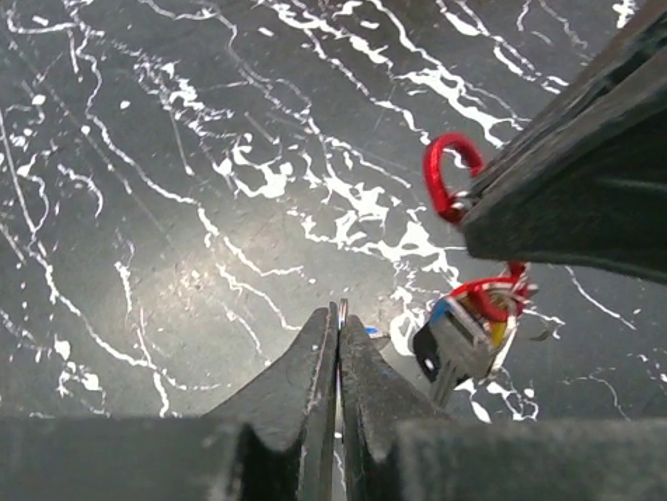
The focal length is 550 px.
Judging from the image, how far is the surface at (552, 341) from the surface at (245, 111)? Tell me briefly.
Best guess: 21.4cm.
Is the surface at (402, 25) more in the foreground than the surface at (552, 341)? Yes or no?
No
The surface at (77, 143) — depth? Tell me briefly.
Somewhere near 30.8cm.
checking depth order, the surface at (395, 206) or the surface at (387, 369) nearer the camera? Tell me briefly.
Going with the surface at (387, 369).
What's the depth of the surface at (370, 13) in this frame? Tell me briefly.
About 37.3cm from the camera.
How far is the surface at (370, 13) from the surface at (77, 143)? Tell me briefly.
20.6cm or so.
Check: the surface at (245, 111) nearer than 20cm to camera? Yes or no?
No
